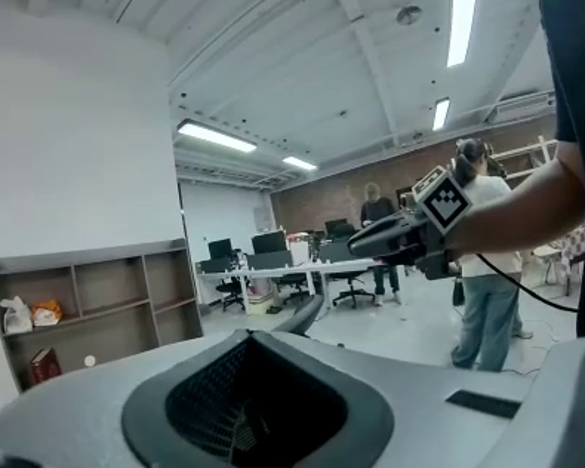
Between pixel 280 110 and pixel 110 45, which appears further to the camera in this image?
pixel 280 110

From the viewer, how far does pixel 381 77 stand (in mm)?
2156

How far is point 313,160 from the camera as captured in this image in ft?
16.60

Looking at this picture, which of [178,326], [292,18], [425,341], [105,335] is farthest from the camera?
[425,341]

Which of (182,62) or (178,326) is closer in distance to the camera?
(178,326)

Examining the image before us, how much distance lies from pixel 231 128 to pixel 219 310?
129.19 inches

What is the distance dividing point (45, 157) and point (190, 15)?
1405mm

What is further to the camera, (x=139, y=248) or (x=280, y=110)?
(x=280, y=110)

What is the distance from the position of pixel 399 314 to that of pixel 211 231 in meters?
3.78

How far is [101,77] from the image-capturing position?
781 millimetres

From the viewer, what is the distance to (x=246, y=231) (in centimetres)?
556.3

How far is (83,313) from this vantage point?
2.093 feet

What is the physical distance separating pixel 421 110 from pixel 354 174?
2057 millimetres

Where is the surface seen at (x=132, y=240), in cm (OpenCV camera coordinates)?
(-78.2, 4.3, 92.4)

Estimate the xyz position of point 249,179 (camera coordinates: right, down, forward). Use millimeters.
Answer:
(-994, -1284, 5094)

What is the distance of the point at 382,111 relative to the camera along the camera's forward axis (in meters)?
3.38

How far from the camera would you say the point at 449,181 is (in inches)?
11.43

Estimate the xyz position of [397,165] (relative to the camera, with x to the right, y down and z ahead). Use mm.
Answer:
(2418, -1516, 4857)

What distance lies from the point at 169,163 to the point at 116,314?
90.6 cm

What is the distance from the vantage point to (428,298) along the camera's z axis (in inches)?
117.69

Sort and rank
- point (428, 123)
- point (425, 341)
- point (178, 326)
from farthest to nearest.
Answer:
point (428, 123) → point (425, 341) → point (178, 326)

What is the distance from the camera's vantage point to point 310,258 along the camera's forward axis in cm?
322.1

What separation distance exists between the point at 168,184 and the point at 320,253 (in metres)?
2.17
